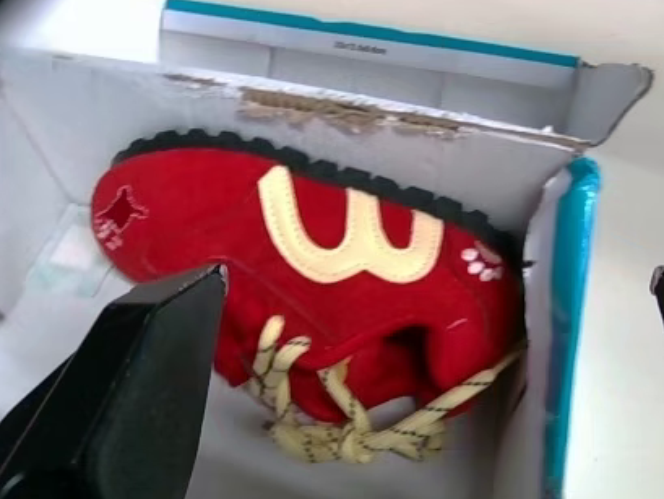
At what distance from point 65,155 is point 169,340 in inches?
7.53

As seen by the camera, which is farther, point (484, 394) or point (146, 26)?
point (146, 26)

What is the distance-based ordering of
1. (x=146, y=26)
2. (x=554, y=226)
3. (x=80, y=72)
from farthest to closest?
(x=146, y=26) > (x=80, y=72) > (x=554, y=226)

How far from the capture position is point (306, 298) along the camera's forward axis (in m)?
0.190

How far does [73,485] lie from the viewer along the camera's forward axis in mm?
61

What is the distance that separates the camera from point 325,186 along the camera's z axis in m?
0.202

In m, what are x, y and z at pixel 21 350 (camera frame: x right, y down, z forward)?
(-0.106, 0.035, 0.231)

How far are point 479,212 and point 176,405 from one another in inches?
5.67

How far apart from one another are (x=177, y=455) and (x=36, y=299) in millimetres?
184

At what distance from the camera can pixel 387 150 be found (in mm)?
200

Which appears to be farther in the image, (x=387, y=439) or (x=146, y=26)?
(x=146, y=26)

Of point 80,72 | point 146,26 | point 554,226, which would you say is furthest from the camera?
point 146,26

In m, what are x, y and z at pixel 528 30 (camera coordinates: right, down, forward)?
(0.096, -0.107, 0.307)

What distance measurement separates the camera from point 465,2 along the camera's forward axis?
0.322 m

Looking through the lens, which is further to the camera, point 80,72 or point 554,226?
point 80,72

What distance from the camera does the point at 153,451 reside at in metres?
0.073

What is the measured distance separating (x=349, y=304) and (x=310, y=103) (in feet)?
0.203

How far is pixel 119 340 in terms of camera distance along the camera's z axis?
0.075 metres

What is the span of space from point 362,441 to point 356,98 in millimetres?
102

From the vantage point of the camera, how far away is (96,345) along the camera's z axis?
7.5 centimetres

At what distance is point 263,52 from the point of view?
287mm

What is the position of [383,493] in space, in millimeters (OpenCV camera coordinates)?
(16, 73, 191)
